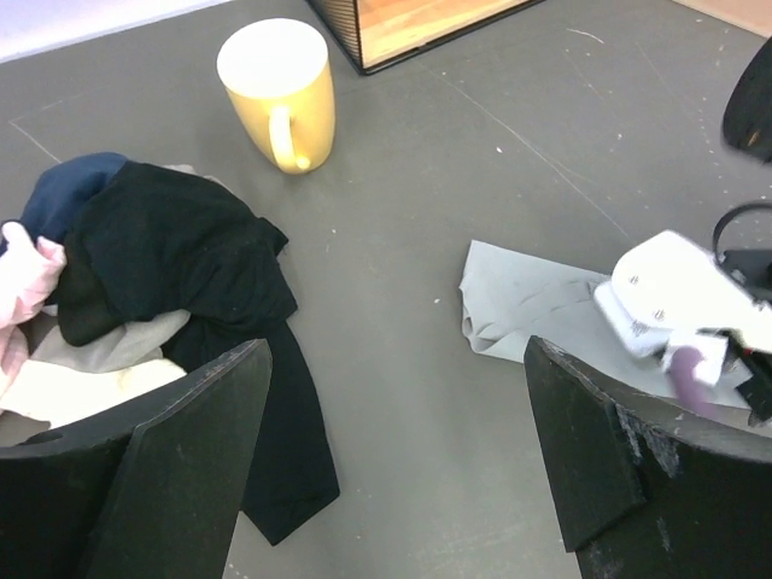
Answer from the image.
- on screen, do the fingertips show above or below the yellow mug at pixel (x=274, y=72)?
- below
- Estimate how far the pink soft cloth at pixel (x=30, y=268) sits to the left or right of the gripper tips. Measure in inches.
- left by 9.7 in
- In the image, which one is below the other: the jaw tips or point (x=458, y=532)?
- point (x=458, y=532)
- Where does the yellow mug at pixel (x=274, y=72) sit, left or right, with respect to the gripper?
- left
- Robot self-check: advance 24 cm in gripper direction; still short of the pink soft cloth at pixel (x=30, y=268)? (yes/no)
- no
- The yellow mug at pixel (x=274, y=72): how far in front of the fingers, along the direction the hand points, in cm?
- 25.7 cm
